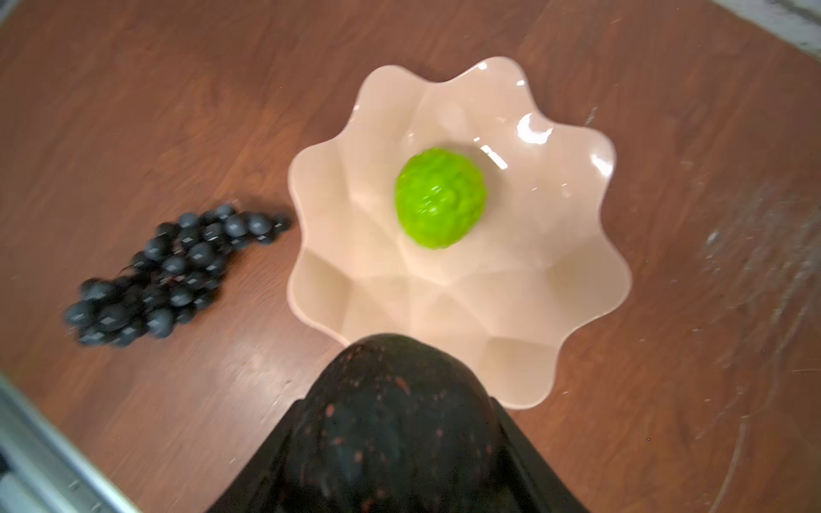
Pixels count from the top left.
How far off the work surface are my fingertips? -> Approximately 0.179 m.
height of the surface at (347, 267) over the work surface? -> Approximately 0.030 m.
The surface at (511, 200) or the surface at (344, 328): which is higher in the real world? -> The surface at (344, 328).
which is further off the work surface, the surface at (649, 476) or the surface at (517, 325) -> The surface at (517, 325).
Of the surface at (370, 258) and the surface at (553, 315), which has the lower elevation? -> The surface at (370, 258).
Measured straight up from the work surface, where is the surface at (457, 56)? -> Approximately 0.000 m.
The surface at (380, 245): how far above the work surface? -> Approximately 0.015 m.
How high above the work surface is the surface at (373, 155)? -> Approximately 0.036 m.
